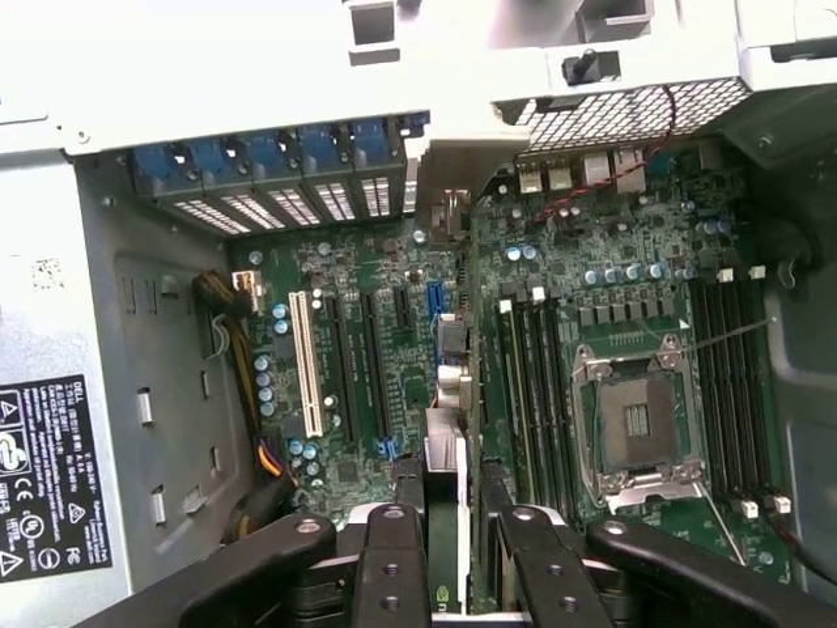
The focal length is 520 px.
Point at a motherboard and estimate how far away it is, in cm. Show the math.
Pixel: (620, 343)
Edges: (261, 406), (766, 362)
Size in pixels = √((766 − 261)² + (406 − 362)²) = 507 px
Actual size ≈ 31.5 cm
Distance from the camera = focal length × actual size ÷ size in pixels = 520 × 31.5 ÷ 507 = 32.3 cm
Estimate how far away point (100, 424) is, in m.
0.168
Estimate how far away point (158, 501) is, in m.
0.193
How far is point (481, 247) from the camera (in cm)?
31.7
